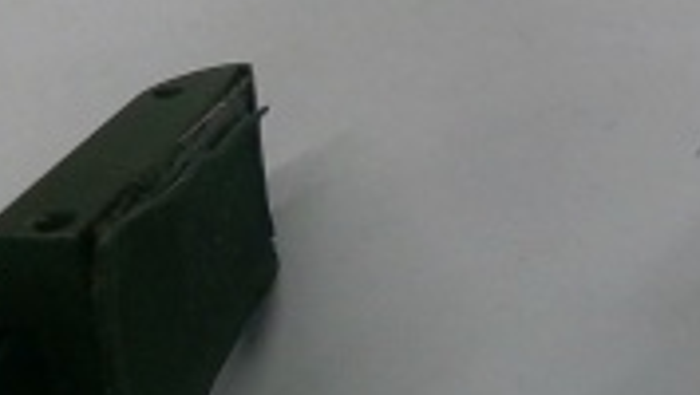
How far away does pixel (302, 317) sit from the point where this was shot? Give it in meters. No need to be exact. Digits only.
0.11

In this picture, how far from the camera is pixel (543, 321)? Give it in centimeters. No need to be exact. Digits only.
10

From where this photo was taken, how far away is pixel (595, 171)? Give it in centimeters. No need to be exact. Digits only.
11

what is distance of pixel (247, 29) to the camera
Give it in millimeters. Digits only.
123

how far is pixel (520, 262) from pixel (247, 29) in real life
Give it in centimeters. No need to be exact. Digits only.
5

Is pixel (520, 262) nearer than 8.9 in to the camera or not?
yes

